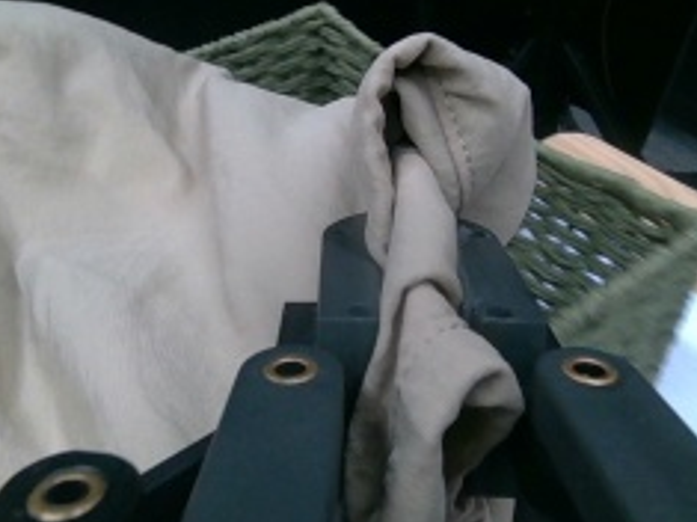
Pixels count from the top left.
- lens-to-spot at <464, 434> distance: 75 mm
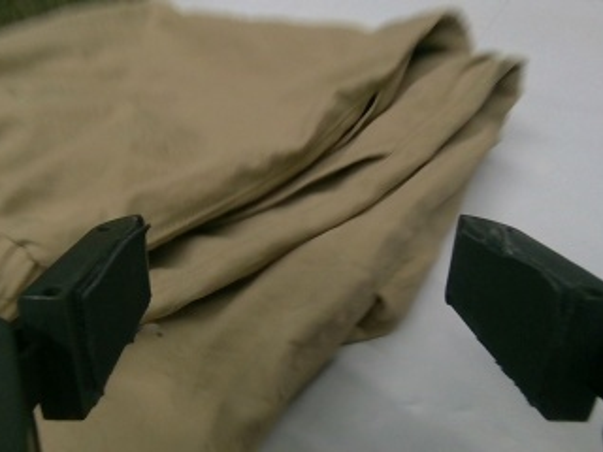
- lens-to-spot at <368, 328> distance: 137 mm
